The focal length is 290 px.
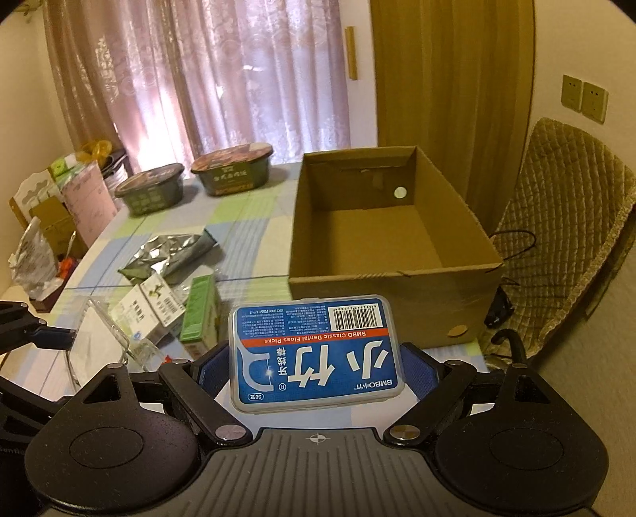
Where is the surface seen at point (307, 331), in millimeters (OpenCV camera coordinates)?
(-3, 22, 115)

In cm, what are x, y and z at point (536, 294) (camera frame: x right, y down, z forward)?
(60.4, 5.4, 64.2)

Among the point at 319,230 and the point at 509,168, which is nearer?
the point at 319,230

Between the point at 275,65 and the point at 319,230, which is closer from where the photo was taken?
the point at 319,230

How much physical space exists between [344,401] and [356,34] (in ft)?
3.499

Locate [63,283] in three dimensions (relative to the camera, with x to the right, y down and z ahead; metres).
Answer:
(-0.991, 0.035, 0.859)

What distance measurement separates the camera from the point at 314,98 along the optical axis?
1.334 metres

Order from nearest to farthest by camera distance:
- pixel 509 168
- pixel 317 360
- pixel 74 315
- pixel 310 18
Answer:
pixel 317 360 → pixel 74 315 → pixel 509 168 → pixel 310 18

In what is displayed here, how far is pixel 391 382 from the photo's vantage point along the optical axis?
0.354ft

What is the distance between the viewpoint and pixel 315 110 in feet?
4.535

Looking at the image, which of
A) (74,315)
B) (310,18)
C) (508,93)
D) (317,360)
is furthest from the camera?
(310,18)

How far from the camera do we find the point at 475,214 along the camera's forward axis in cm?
89.6

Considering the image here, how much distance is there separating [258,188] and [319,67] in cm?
98.3

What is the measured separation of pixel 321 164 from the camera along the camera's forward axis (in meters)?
0.511

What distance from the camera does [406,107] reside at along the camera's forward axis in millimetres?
669

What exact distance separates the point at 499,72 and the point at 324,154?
60.6cm

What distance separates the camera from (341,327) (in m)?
0.117

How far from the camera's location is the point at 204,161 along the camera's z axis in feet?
2.157

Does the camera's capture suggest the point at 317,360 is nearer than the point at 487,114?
Yes

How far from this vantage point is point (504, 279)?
79.1 cm

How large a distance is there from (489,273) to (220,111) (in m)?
1.554

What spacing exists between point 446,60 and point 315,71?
874mm

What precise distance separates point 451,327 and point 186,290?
0.382 meters
